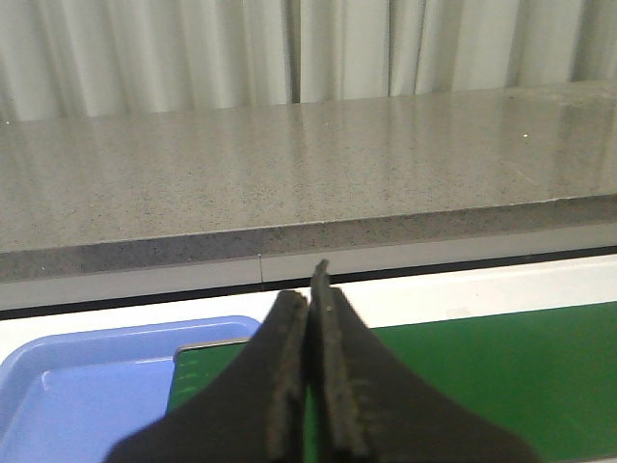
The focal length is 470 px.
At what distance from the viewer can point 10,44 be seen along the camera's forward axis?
1052 millimetres

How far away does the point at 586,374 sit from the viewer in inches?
14.75

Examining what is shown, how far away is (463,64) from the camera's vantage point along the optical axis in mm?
1208

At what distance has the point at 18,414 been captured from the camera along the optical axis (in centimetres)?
45.1

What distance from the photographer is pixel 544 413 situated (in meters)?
0.34

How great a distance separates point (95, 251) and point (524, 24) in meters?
1.13

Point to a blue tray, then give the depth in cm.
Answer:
(76, 386), 48.4 cm

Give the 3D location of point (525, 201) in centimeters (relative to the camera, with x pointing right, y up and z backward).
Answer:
(27.4, 1.1, -60.1)

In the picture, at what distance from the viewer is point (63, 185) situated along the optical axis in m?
0.74

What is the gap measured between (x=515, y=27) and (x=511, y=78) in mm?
127

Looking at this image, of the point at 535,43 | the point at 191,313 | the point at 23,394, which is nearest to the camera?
the point at 23,394

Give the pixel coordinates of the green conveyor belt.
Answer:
(500, 375)

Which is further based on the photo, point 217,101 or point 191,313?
point 217,101

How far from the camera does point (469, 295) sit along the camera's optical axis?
1.951 feet

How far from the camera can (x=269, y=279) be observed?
62.2 centimetres

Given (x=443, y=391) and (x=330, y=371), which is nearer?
(x=330, y=371)

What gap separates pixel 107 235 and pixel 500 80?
3.368 feet

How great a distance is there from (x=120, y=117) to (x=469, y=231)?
0.88 metres

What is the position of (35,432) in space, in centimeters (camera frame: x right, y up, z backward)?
(-25.0, -20.3, -43.3)
